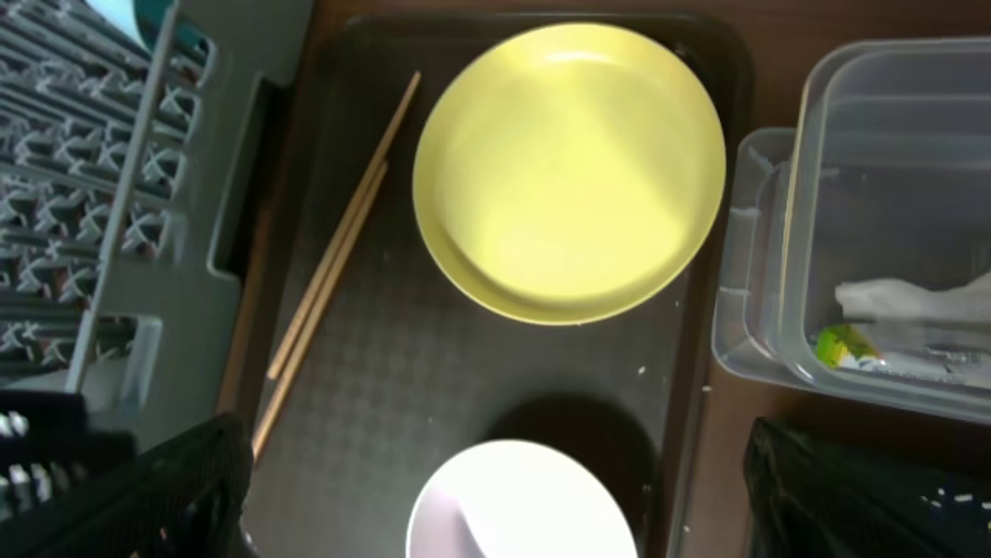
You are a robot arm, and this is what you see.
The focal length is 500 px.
**Distance the end effector must still advance to draw level with the plate at [569, 169]?
a) 47.6 centimetres b) 24.4 centimetres c) 93.0 centimetres**
b) 24.4 centimetres

**Give me the in-plane correction for aiming the gripper at the plate at [569, 169].
a) right by 4.7 centimetres and up by 0.1 centimetres b) left by 4.7 centimetres and up by 0.1 centimetres**
a) right by 4.7 centimetres and up by 0.1 centimetres

